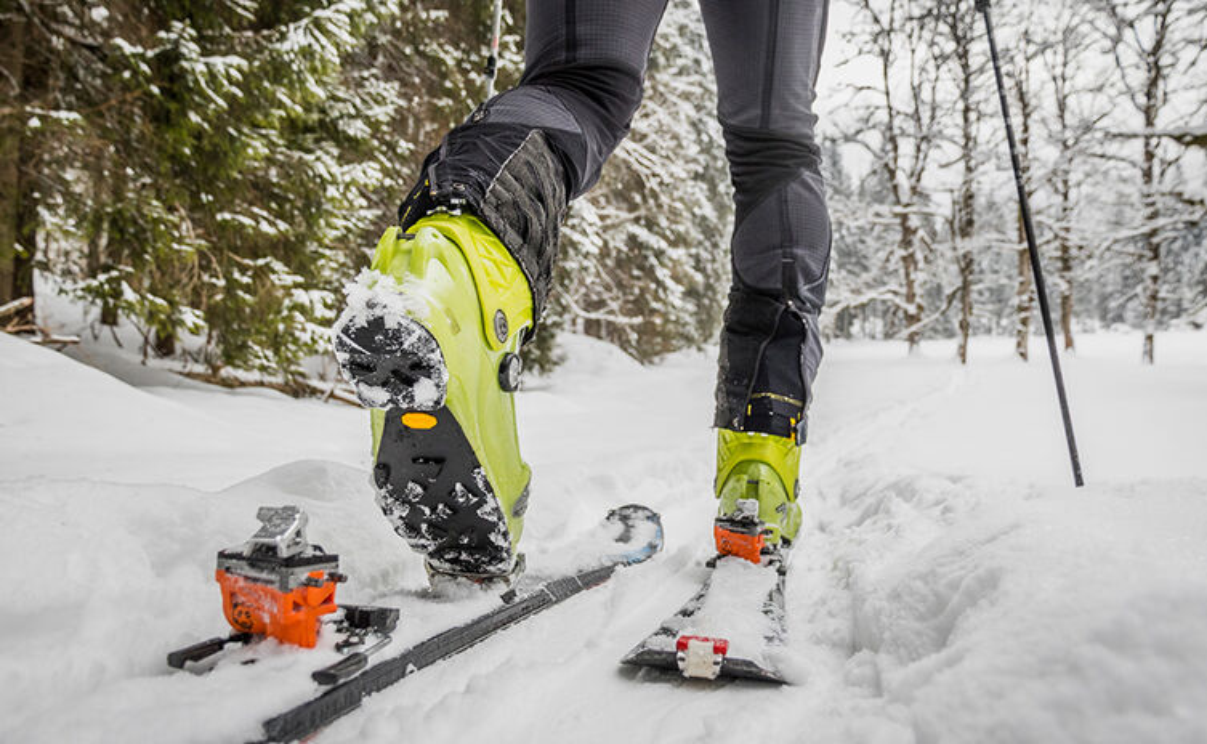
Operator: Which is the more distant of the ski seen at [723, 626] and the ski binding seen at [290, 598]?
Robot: ski
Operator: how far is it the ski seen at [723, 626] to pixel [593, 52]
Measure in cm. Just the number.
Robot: 58.6
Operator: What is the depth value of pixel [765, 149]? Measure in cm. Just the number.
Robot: 98.0
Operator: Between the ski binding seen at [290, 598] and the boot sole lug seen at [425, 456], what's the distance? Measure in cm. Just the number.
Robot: 14.5
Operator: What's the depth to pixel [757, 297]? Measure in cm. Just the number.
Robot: 99.6
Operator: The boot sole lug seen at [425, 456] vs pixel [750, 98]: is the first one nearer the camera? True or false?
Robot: True
